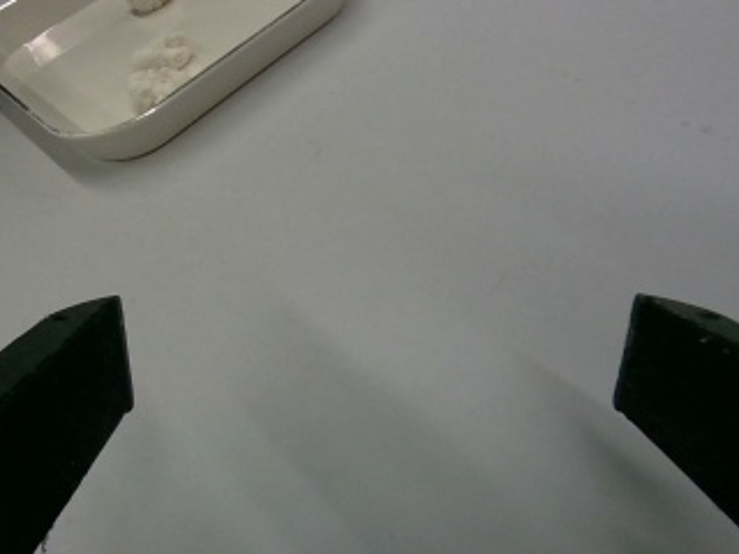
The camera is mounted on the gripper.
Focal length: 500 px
Q: The spot at pixel (324,298) from the spot at pixel (423,303), distance? Report lengths in inches. Round it.
A: 1 inch
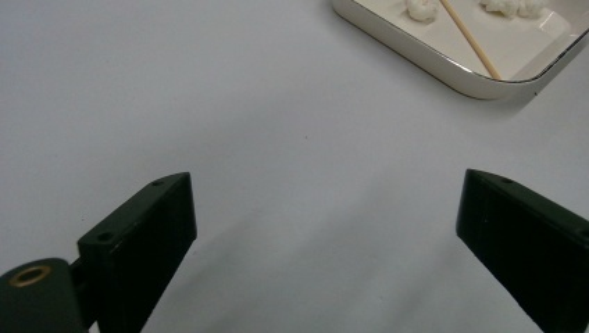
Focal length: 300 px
Q: The spot at pixel (54,88) from the spot at pixel (388,178), distance?
a: 56 inches
b: 7 inches
c: 14 inches
d: 28 inches
A: b
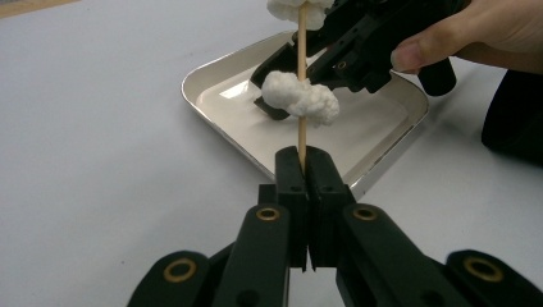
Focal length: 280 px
Q: The spot at pixel (483,111) from the spot at pixel (8,96), distance?
a: 15 inches
b: 11 inches
c: 7 inches
A: a
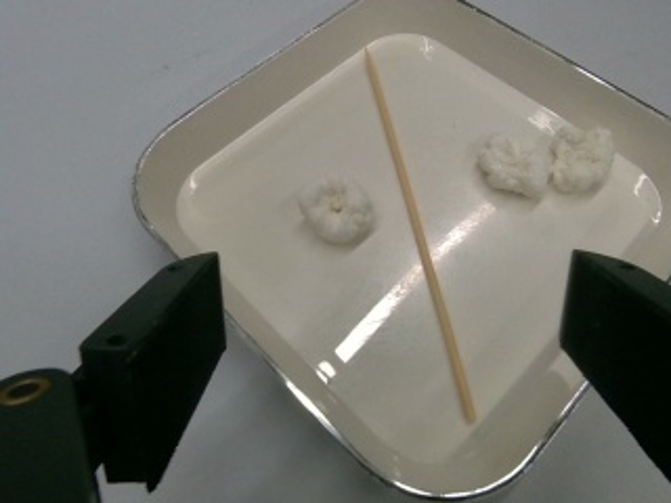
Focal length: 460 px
Q: The spot at pixel (288,315) from the spot at pixel (569,447), distance? Report lengths in inches. Round it.
A: 4 inches
